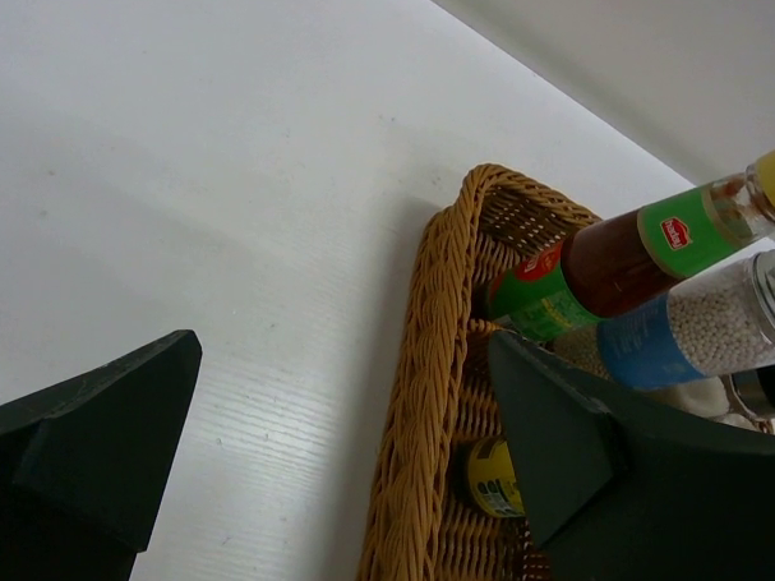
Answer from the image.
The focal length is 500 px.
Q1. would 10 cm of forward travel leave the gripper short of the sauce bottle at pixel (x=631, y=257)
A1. no

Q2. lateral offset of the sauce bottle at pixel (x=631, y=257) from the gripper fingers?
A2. right: 14.1 cm

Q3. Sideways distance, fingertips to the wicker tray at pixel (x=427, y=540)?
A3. right: 3.5 cm

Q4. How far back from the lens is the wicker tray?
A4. 21.4 cm

